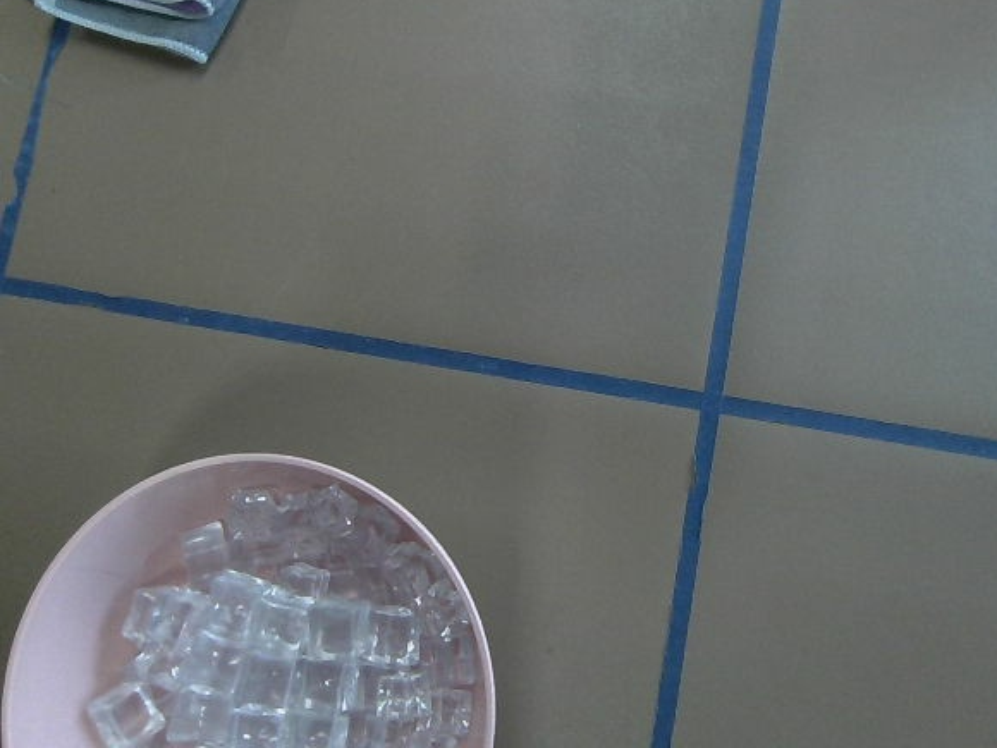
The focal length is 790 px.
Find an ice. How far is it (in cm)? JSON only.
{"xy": [200, 714], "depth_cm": 35.1}
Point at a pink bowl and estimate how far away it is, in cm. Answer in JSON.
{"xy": [71, 654], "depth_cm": 35.2}
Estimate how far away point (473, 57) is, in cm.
45.4
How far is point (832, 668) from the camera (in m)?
0.404
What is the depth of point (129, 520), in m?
0.345
